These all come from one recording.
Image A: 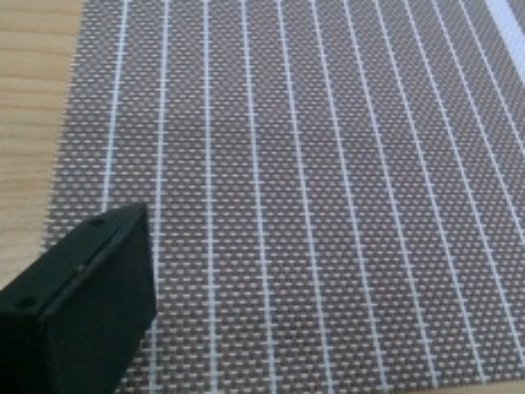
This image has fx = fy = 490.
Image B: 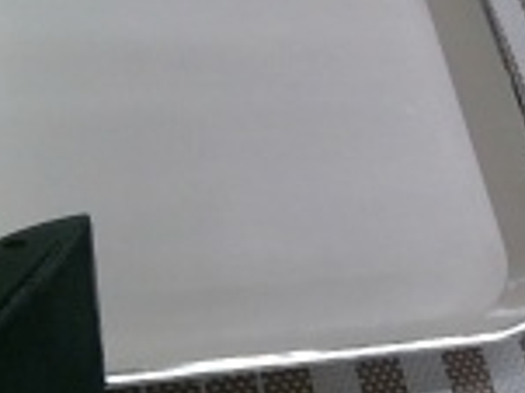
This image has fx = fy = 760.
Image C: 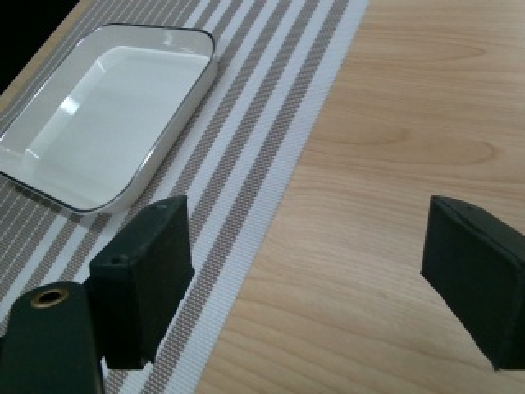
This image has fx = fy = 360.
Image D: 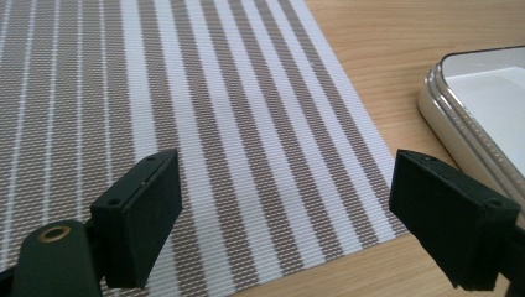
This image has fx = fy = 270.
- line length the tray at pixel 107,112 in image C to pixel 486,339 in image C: 0.283 m.
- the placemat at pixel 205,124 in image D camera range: 0.153 m.
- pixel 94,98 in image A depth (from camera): 0.141 m.
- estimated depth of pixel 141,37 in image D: 0.175 m.
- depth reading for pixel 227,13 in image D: 0.207 m.
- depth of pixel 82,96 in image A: 0.141 m.
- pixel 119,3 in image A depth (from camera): 0.162 m.
